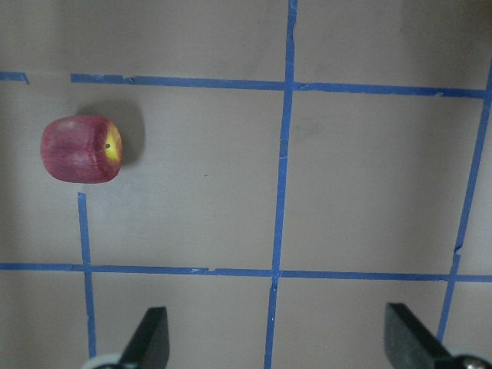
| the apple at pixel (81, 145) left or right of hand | Left |
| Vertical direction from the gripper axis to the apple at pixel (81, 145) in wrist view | Up |
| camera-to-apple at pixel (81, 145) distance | 36 cm |
